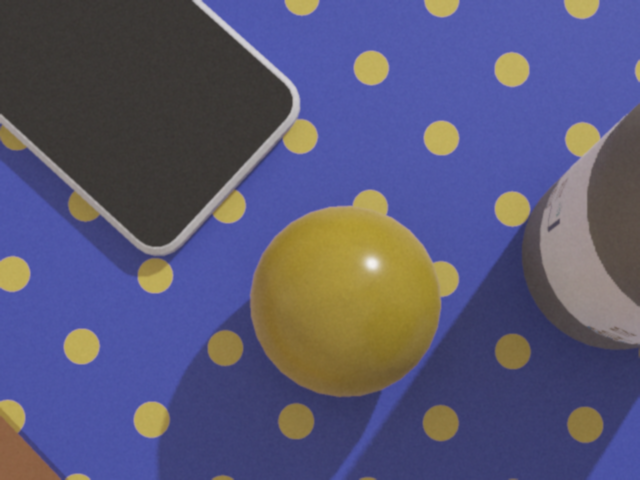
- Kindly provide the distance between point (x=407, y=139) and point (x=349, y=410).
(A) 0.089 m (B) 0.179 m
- (A) 0.089 m
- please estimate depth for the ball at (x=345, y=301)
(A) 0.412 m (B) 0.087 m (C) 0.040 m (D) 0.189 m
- (A) 0.412 m
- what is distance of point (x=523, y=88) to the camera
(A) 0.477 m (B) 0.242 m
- (A) 0.477 m
